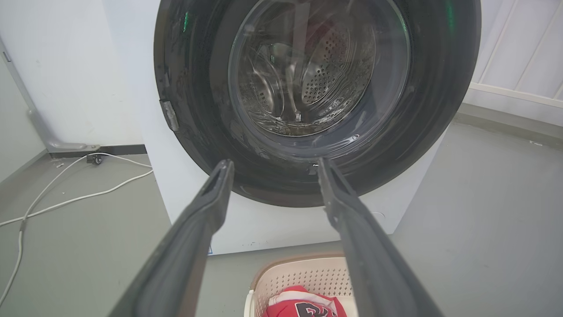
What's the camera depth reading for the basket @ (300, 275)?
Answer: 19.5 inches
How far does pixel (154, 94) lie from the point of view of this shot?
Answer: 12.9 inches
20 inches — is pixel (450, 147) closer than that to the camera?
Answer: no
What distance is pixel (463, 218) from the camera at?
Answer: 30.1 inches
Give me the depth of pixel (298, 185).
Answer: 17.9 inches
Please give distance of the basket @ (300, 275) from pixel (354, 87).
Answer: 16.8 inches
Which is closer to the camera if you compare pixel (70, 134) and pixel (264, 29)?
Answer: pixel (264, 29)
